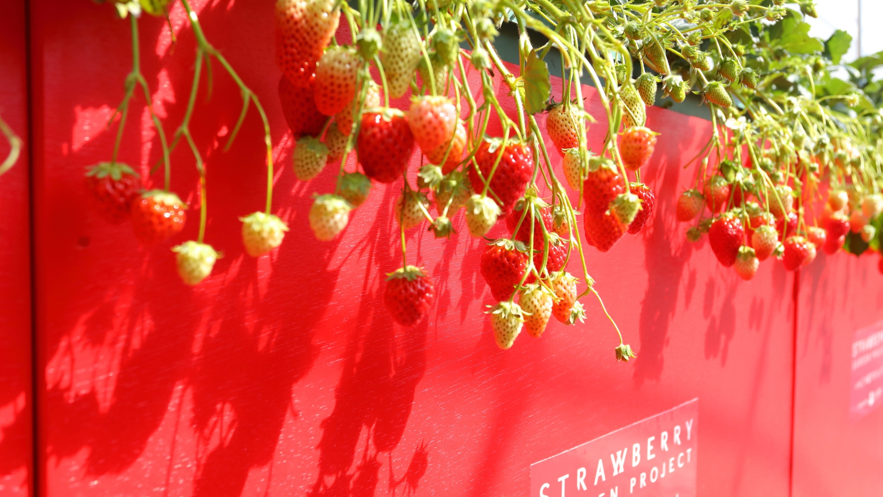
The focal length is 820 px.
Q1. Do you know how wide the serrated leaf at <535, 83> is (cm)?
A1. 1.6 cm

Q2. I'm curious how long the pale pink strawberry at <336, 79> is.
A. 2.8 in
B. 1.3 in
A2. B.

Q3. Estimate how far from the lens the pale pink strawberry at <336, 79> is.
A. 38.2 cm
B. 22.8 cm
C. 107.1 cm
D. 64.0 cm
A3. A.

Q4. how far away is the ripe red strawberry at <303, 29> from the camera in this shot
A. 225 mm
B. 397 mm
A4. B.

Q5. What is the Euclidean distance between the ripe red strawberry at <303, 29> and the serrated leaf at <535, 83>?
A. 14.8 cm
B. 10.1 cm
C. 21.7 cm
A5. A.

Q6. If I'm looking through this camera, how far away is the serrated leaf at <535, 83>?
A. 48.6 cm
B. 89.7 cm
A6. A.

